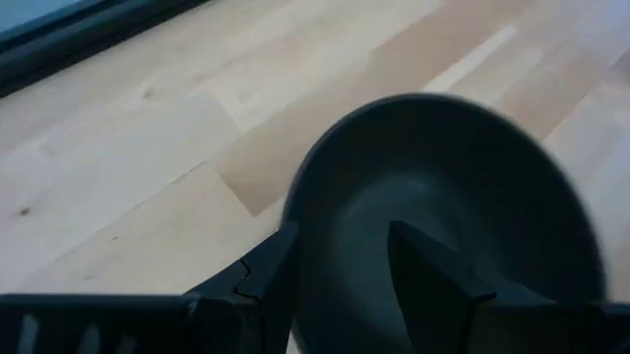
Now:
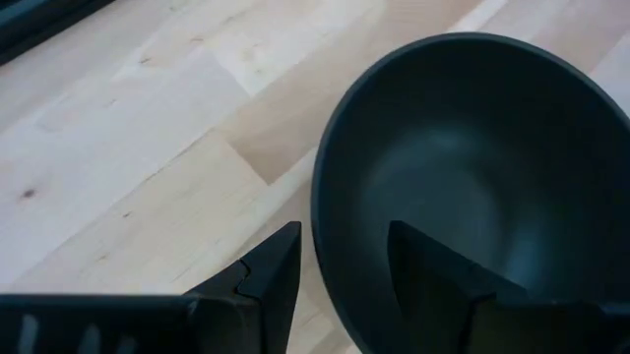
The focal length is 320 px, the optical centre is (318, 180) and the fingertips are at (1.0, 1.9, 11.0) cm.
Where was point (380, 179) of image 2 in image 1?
[352, 213]
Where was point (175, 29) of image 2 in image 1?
[179, 68]
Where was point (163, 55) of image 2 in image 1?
[166, 91]
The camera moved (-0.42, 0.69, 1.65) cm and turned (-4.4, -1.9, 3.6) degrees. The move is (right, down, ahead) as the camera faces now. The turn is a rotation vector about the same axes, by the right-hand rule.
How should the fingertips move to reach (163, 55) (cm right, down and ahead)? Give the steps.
Same point in image 1: (166, 91)
Lens distortion: small
Corrected for the turn = (166, 91) rotated by (4.4, 1.9, -3.6) degrees = (169, 75)
Disparity in y = 75 - 55 = 20 px
Pixels from centre = 75 - 180 = -105 px
Depth = (focal length * move down - pixels from centre * move ahead) / disparity = (320 * 0.69 - (-105) * 1.65) / 20 = (220.8 - (-173.25)) / 20 = 394.05 / 20 = 19.7 cm
Right of the camera = (x - centre x) * depth / focal length = (163 - 318) * 19.7 / 320 = -9.5 cm
Down from the camera = (y - centre y) * depth / focal length = (55 - 180) * 19.7 / 320 = -7.7 cm
Offset = (right, down, depth) - fingertips = (-9.5, -7.7, 19.7) - (1.0, 1.9, 11.0) = (-10.5, -9.6, 8.7) cm
Between the fingers? no
